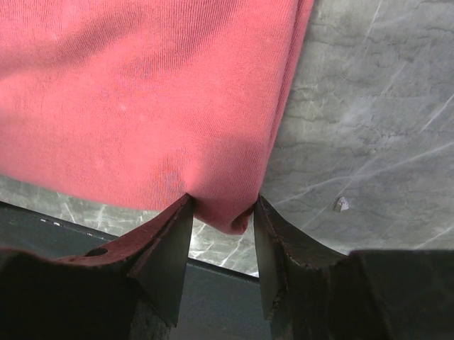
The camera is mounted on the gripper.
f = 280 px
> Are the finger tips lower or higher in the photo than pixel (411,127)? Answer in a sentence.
The finger tips are lower in the photo.
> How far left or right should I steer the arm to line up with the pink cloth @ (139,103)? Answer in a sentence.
Relative to the jaws, the side-to-side position of the pink cloth @ (139,103) is 3.7 cm left.
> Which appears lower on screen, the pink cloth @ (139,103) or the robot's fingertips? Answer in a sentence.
The robot's fingertips are lower in the picture.
